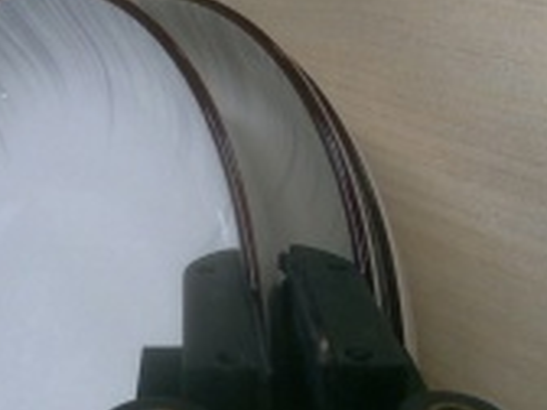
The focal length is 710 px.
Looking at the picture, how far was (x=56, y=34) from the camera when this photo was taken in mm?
178

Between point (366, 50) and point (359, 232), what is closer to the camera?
point (359, 232)

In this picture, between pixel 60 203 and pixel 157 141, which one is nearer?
pixel 157 141

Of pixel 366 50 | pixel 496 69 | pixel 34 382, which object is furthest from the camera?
pixel 34 382

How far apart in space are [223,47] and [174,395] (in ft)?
0.282

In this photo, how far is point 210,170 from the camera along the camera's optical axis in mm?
158

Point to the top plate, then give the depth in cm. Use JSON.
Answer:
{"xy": [4, 268], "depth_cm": 20.5}

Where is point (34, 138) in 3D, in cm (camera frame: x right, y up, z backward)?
(-6.7, 1.9, -19.4)

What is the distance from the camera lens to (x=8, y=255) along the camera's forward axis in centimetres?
20.5

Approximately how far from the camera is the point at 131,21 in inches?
6.29

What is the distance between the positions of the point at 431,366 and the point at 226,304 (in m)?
0.059

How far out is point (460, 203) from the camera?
0.136 m

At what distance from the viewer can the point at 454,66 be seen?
0.475 ft

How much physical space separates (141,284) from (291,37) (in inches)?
2.79

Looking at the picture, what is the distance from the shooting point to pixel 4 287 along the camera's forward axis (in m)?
0.204

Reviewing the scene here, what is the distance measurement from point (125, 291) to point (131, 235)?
0.047ft

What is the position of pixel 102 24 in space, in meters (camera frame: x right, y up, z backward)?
(-0.041, 0.043, -0.169)

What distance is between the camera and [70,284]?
192 millimetres
